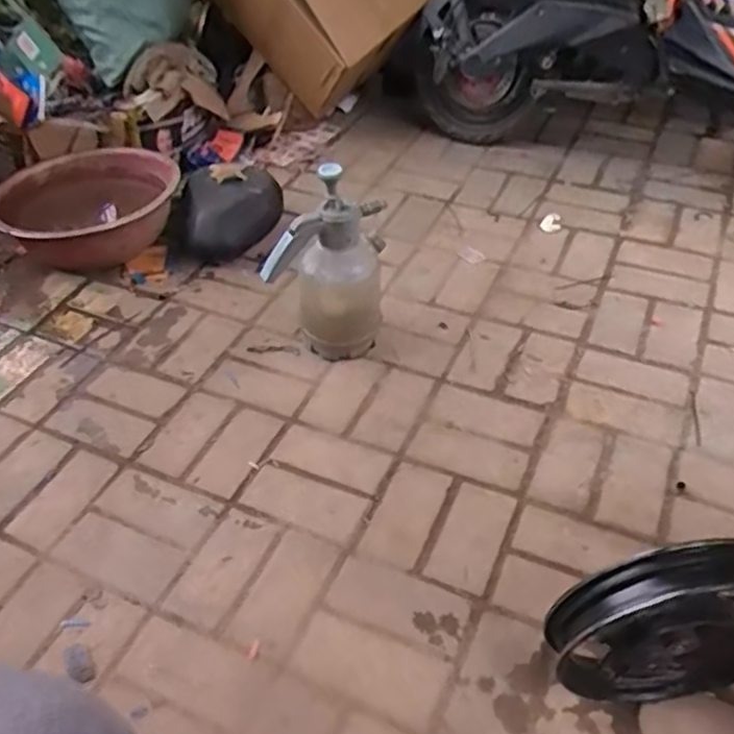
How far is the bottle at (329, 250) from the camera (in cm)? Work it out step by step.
Endpoints: (328, 161), (328, 361)
Real span ≈ 34.6 cm
Apparent span = 361 - 161 = 200 px
Focal length ≈ 670 px
Distance = focal length * real span / apparent span = 670 * 34.6 / 200 = 115.9 cm
